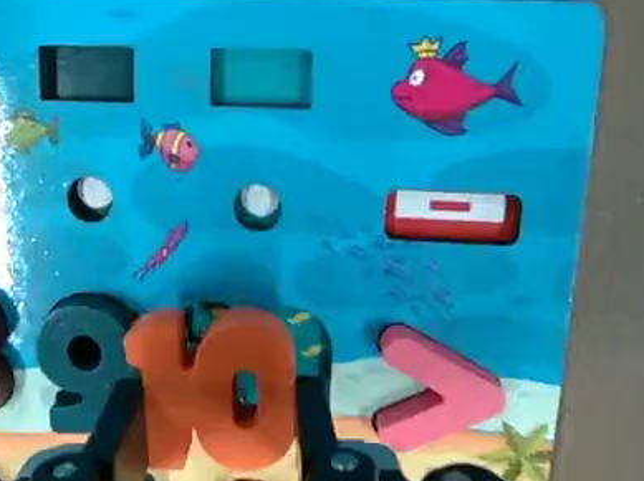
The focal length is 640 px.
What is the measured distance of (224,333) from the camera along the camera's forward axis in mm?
147

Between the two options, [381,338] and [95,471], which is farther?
[381,338]

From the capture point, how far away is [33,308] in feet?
0.568

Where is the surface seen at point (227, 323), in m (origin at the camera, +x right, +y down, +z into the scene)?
(-0.022, 0.019, 0.148)

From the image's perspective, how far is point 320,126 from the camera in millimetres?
159

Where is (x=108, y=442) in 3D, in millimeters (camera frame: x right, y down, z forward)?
(-40, 37, 119)

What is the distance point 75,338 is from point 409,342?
8.8 centimetres

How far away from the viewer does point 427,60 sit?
15.5 centimetres

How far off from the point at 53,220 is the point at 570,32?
13.9 cm

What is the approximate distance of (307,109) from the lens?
0.520ft

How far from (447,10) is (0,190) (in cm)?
12.4

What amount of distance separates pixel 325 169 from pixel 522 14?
0.060 meters

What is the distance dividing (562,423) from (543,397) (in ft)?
0.036

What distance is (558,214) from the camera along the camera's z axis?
0.165m

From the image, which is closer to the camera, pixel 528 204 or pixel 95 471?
pixel 95 471

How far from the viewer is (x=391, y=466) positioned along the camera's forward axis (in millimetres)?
168

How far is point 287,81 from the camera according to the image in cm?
15.8

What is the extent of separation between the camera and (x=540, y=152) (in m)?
0.161

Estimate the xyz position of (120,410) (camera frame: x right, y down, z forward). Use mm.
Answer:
(-42, 35, 132)

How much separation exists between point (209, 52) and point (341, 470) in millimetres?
101

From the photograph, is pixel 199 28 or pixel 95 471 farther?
pixel 199 28
